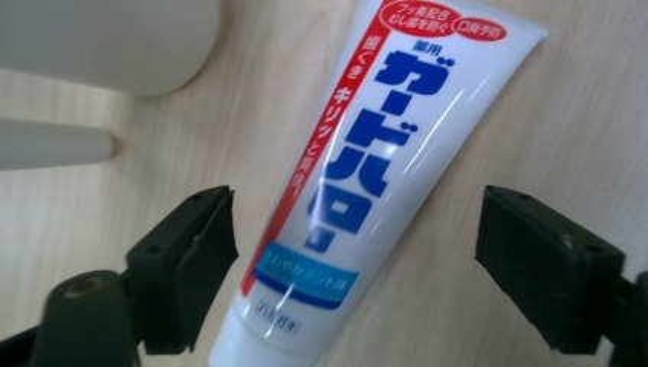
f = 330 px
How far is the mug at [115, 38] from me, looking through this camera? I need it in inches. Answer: 4.0 inches
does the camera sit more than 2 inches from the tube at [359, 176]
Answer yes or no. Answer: yes
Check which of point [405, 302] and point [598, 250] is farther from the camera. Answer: point [405, 302]
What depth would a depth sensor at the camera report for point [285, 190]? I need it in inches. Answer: 4.5 inches
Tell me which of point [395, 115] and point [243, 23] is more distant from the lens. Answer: point [243, 23]
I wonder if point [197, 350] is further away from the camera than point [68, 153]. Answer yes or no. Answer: yes
